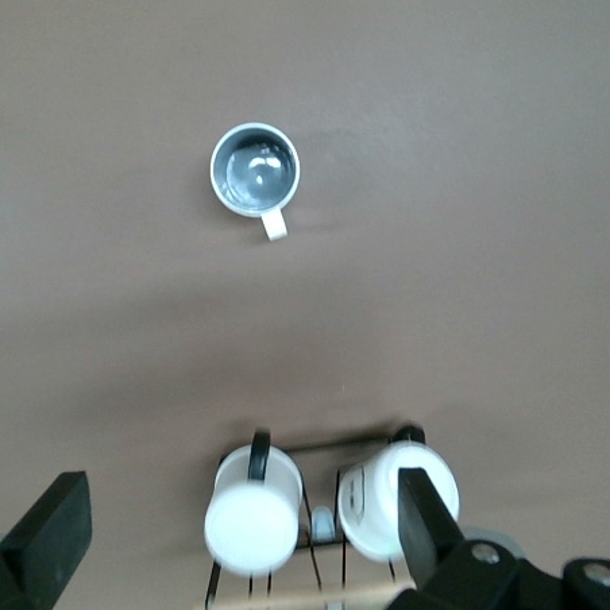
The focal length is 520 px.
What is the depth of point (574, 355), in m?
0.59
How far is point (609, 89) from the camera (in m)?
0.54
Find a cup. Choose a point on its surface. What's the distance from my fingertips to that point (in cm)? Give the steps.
Where the fingertips would meet: at (244, 478), depth ≈ 16.4 cm
Cup: at (253, 514), depth ≈ 47.1 cm
Forward = object depth - fingertip depth = 47.1 - 16.4 = 30.7 cm
Right of the fingertips ≈ -1.2 cm
Down from the fingertips ≈ 14.5 cm
Total distance = sqrt(forward^2 + right^2 + down^2) = sqrt(30.7^2 + (-1.2)^2 + 14.5^2) = 34.0 cm
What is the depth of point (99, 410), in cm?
61.8
